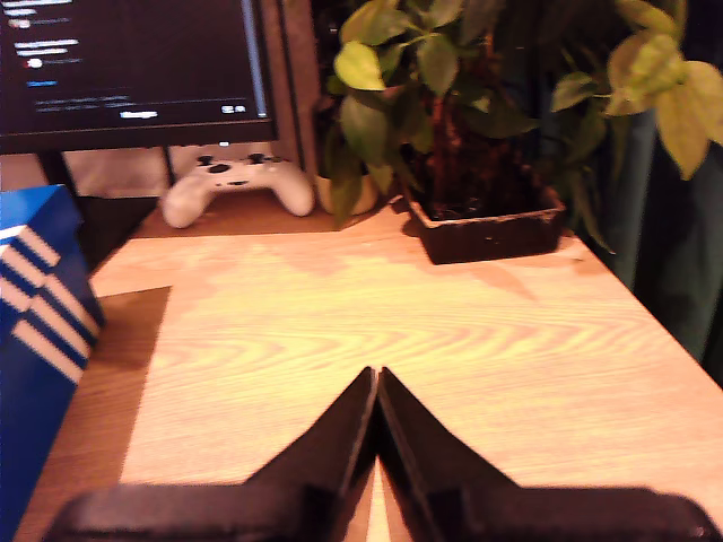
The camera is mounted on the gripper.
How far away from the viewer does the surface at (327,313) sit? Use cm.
40.0 centimetres
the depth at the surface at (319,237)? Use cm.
51.4 centimetres
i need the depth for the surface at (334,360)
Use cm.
35.0 centimetres
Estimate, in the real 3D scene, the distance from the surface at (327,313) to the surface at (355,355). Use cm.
5.7 centimetres
